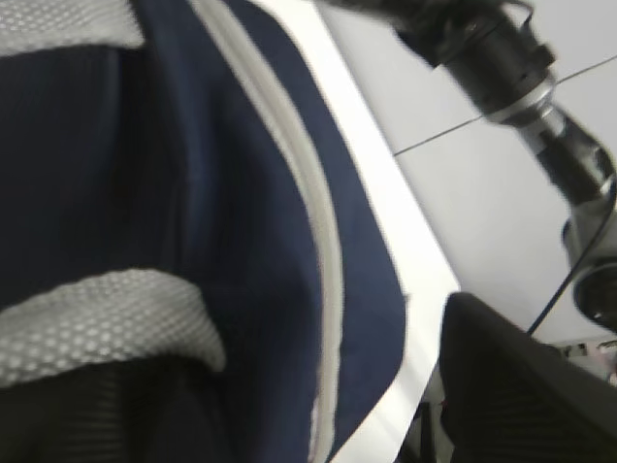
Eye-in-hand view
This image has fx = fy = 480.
depth at the point at (340,44) - 78 centimeters
distant one of the point at (74,358), the point at (510,208) - The point at (510,208)
estimated depth of the point at (464,74) - 32 centimeters
